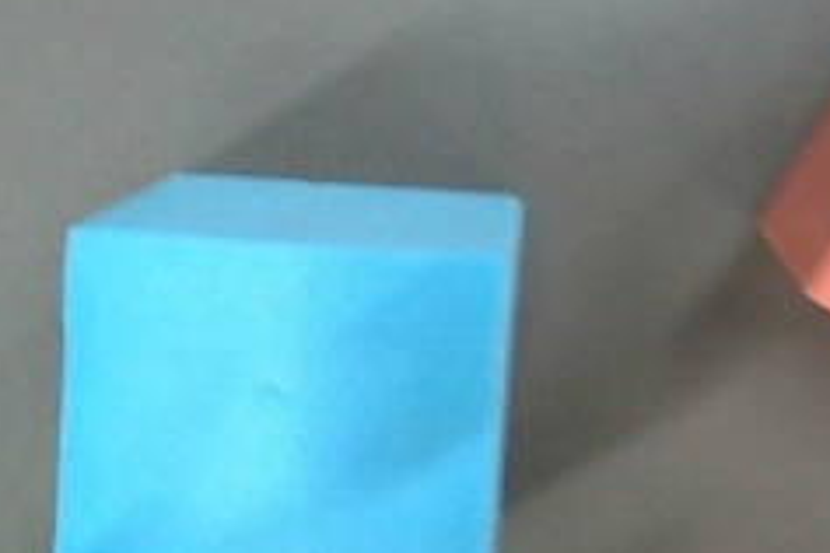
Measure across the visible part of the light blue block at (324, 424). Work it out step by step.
True span ≈ 5.7 cm
Edge pixels: (63, 407), (504, 437)
Span in pixels = √((504 − 63)² + (437 − 407)²) = 442 px
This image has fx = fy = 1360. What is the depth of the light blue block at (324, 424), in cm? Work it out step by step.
Distance = focal length × true span ÷ span in pixels = 1360 × 5.7 ÷ 442 = 17.5 cm
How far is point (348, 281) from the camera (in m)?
0.173
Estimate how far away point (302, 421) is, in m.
0.174
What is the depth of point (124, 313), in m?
0.174
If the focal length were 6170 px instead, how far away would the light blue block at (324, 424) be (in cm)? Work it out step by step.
Distance = focal length × true span ÷ span in pixels = 6170 × 5.7 ÷ 442 = 79.6 cm
